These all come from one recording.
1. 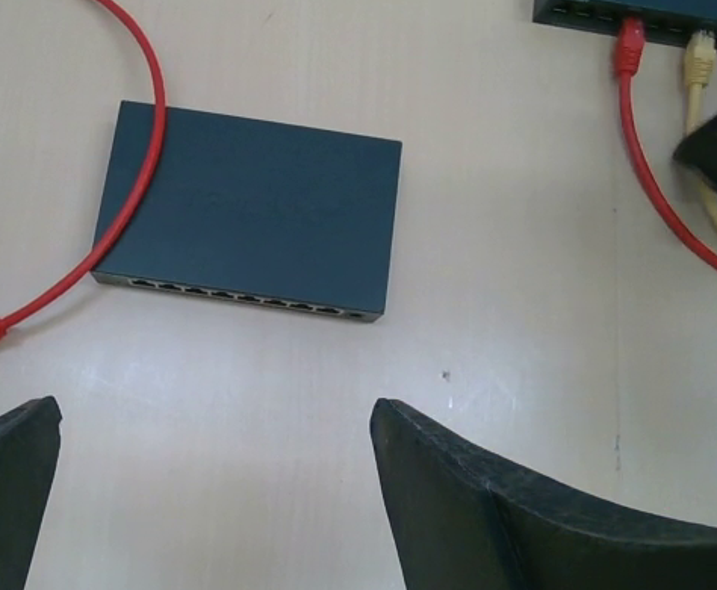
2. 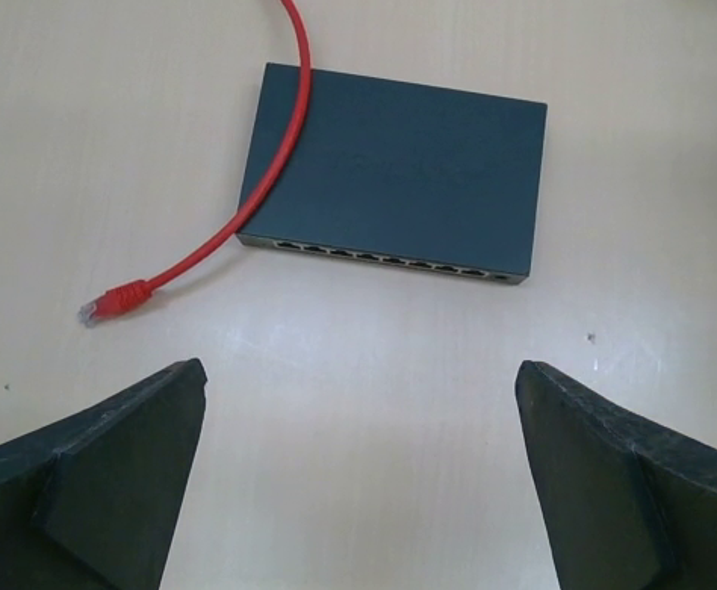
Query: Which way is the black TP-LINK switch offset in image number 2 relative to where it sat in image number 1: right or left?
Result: right
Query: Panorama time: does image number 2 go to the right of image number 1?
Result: no
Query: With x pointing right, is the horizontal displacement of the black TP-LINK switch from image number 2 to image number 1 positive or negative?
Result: negative
